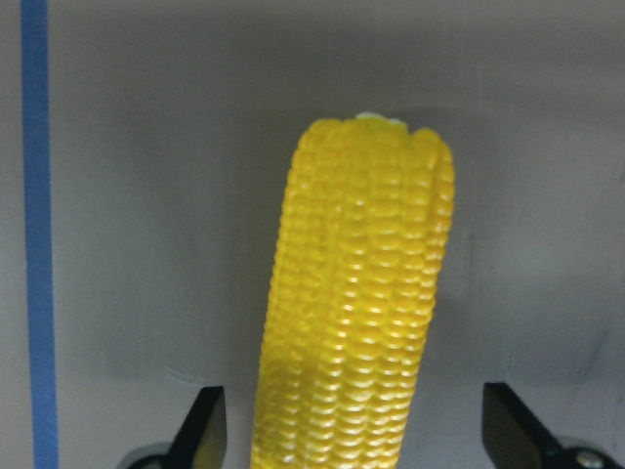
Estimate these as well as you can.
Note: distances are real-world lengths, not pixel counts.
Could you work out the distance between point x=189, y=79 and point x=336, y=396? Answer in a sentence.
From point x=189, y=79 to point x=336, y=396 it is 0.118 metres.
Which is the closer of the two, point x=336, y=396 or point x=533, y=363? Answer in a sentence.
Of point x=336, y=396 and point x=533, y=363, the shallower in depth is point x=336, y=396.
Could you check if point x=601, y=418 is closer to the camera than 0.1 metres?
No
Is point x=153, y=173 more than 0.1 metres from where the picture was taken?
Yes
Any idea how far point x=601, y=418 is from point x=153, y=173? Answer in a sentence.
The Euclidean distance from point x=601, y=418 to point x=153, y=173 measures 0.190 metres.
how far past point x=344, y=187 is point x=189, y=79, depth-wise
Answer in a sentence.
Behind point x=344, y=187, at a greater camera distance, sits point x=189, y=79, by 0.040 metres.
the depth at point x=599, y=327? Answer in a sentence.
The picture puts point x=599, y=327 at a depth of 0.166 metres.
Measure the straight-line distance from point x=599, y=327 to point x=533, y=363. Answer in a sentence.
The real-world distance between point x=599, y=327 and point x=533, y=363 is approximately 0.027 metres.
